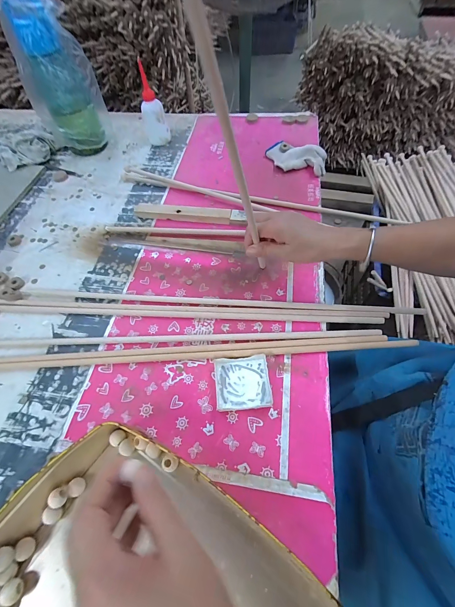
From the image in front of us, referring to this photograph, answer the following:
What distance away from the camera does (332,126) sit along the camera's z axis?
137.8 cm

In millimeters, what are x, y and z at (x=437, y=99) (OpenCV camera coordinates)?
(939, -912, 1189)

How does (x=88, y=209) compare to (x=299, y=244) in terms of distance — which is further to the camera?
(x=88, y=209)

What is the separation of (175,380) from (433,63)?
160.4cm

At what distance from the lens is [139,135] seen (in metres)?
0.787

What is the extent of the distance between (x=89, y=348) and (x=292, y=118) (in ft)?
2.546

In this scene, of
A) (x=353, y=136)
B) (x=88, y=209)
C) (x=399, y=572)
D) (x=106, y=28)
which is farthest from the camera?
(x=353, y=136)

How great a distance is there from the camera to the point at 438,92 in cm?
117.4

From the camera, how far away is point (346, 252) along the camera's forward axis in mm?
353

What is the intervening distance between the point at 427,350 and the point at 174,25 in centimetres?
146.7

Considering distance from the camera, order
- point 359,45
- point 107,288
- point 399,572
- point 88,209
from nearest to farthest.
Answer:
point 399,572 < point 107,288 < point 88,209 < point 359,45

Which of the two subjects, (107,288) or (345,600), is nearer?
(345,600)

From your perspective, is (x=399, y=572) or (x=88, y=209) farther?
(x=88, y=209)

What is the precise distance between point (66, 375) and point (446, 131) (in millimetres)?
1785

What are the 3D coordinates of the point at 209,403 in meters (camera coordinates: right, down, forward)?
(-0.026, 0.141, 0.374)

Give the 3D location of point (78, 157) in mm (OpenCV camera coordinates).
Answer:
(-407, -400, 729)

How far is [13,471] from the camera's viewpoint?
13.46 inches

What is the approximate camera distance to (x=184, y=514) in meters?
0.302

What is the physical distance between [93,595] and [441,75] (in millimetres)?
1765

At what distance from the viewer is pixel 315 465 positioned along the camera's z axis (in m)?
0.328

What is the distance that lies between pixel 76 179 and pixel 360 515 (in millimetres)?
885

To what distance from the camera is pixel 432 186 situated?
2.859 feet

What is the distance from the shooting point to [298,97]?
1.359m
